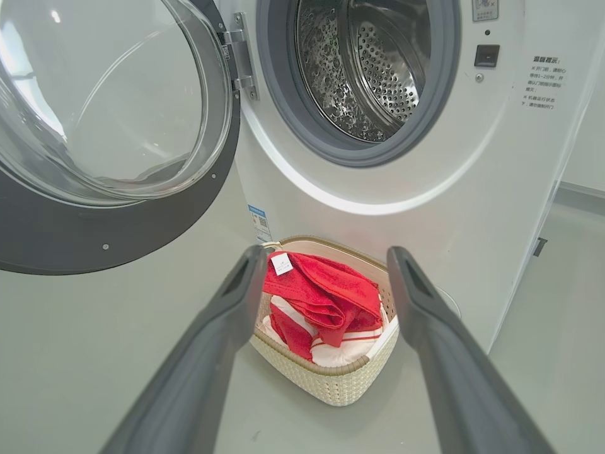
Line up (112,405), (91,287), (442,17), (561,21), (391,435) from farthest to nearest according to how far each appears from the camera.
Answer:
(91,287)
(112,405)
(391,435)
(442,17)
(561,21)

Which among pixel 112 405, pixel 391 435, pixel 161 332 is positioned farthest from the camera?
pixel 161 332

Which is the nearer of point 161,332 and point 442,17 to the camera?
point 442,17

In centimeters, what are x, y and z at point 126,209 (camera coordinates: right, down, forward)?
(-24.0, -2.4, 42.7)

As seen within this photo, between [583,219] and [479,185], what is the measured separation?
2.290ft

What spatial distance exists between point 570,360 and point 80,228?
2.554 ft

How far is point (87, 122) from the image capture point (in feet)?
1.171

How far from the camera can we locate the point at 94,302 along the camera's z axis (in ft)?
2.528

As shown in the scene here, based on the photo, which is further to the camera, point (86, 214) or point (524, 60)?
point (86, 214)

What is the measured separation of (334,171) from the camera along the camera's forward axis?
546 mm

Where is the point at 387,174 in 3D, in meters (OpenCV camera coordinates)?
(0.130, -0.082, 0.484)

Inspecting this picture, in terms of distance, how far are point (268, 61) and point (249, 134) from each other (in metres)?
0.140

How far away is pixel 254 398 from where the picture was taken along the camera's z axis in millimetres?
512

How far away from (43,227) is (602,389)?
0.819 metres

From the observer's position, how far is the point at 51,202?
35.6 cm

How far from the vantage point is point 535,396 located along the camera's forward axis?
45.0cm

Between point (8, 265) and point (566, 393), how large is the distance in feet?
2.552

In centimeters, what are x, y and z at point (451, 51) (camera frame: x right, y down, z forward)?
(16.6, -19.7, 35.2)

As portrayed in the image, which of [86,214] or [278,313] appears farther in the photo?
[278,313]

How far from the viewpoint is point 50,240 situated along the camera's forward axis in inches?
14.06

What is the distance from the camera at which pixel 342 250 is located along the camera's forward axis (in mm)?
580

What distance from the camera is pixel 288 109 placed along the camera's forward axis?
554mm

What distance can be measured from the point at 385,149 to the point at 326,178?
13.1cm
